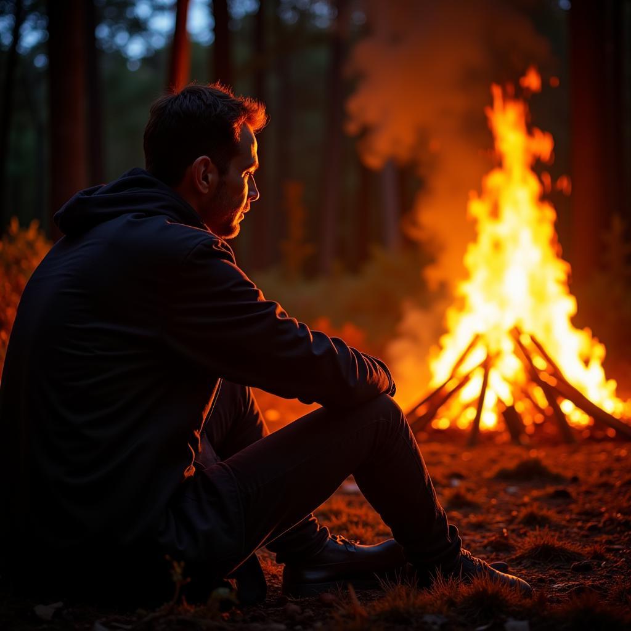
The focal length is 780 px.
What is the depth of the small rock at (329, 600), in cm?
269.3
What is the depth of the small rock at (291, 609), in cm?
257.6
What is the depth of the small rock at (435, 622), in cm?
240.4
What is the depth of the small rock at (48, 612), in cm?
234.6
